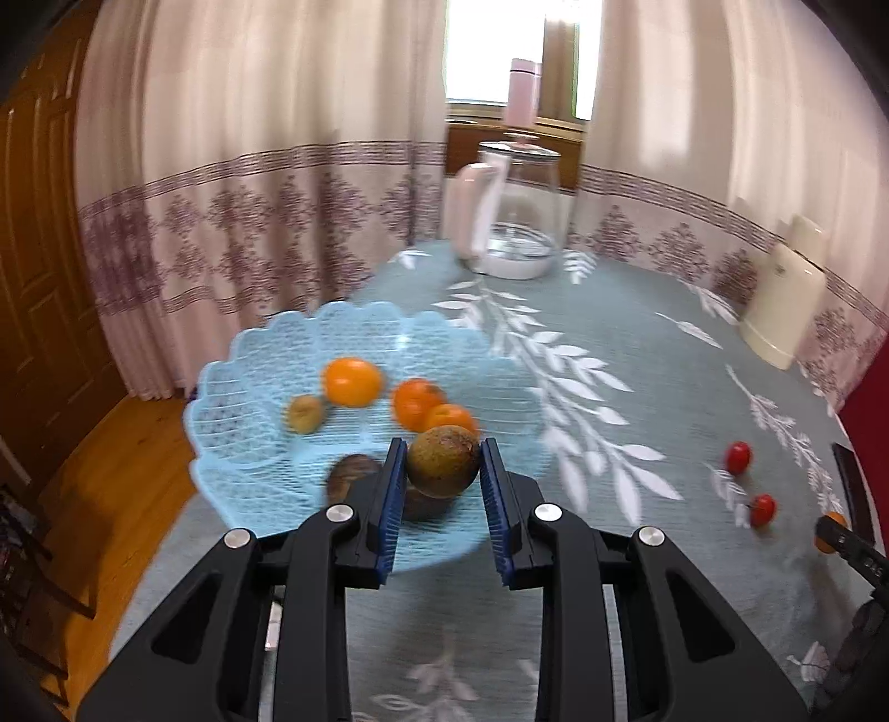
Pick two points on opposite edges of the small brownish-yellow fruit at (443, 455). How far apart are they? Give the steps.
Real span: about 2.5 cm
Endpoints: (443, 426), (443, 498)
Span in pixels = 498 - 426 = 72 px
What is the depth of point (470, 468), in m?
0.109
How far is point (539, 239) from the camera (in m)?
0.482
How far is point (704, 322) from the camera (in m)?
0.417
